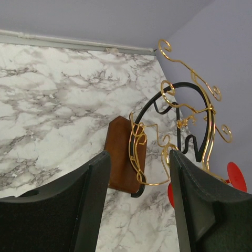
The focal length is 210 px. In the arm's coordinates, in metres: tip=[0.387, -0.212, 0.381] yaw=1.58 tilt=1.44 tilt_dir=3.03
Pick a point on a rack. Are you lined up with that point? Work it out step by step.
Rack: pixel (184, 121)
Going straight down, the gripper lands at: (20, 211)
Gap right in the image ≈ 0.232 m
Gap up in the image ≈ 0.187 m
Image right, in the arm's axes = (cos(yaw), sin(yaw)) = (cos(1.58), sin(1.58)) = (-0.009, 1.000)
Image up, in the arm's axes = (-sin(yaw), cos(yaw)) = (-1.000, -0.009)
Move = gap right × image right + gap up × image up = 0.232 × (-0.009, 1.000) + 0.187 × (-1.000, -0.009) = (-0.189, 0.230) m
Goal = tip + move = (0.387, -0.212) + (-0.189, 0.230) = (0.198, 0.018) m
Distance to move = √((-0.189)² + 0.230²) = 0.298 m
Lined up (within 0.02 m)? 0.298 ≥ 0.02, so no
